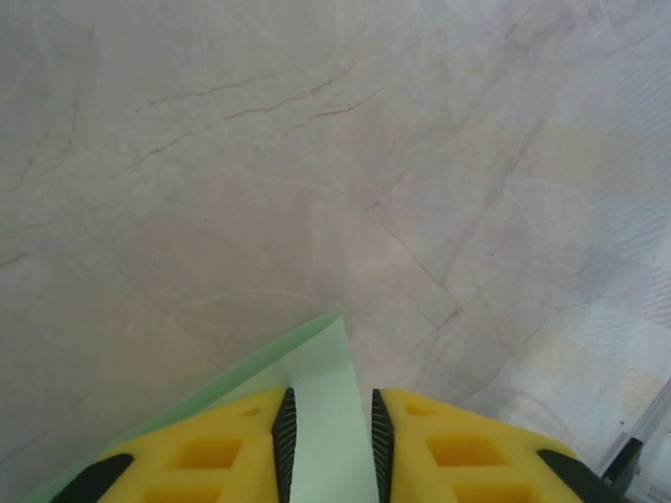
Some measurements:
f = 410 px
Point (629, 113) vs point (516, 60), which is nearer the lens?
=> point (516, 60)
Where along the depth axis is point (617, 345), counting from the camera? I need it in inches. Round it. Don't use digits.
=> eleven inches
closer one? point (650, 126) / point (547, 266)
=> point (547, 266)
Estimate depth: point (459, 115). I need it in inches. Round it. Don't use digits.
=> four inches
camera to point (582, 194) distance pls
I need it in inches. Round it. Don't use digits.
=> seven inches
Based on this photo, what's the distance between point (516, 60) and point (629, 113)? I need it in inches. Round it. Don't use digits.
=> four inches
